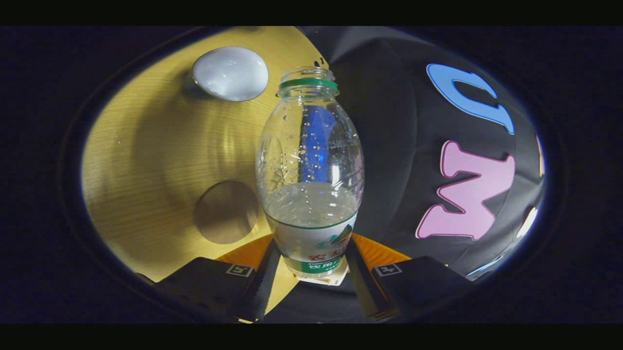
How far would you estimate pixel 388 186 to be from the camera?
15.75 inches

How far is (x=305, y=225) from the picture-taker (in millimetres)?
86

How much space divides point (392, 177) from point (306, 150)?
39.6 centimetres

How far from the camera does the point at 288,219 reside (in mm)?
87

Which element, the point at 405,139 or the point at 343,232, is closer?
the point at 343,232

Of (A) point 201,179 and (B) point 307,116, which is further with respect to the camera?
(A) point 201,179

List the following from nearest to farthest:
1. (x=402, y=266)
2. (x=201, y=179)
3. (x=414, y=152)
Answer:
(x=402, y=266), (x=201, y=179), (x=414, y=152)

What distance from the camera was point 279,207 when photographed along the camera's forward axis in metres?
0.086

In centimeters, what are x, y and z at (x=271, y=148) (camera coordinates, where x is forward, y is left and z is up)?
(7.5, 2.2, 2.3)

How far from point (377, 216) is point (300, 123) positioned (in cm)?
45.5

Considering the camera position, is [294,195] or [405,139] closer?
[294,195]

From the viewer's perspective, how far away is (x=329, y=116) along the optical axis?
0.232 feet

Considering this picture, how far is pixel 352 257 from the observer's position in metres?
0.106

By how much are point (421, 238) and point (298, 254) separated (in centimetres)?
47.0

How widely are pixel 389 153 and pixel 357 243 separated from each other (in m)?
0.359

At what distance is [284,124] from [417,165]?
41.1 centimetres

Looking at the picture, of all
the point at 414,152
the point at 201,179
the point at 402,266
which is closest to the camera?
the point at 402,266

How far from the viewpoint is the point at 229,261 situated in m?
0.079

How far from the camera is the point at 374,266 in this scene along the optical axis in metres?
0.079

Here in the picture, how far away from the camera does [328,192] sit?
81mm

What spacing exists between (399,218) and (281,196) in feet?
1.454

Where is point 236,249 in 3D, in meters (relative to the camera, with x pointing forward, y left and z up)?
(0.101, 0.064, -0.060)

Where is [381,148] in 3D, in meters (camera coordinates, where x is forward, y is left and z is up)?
(0.388, -0.207, 0.129)
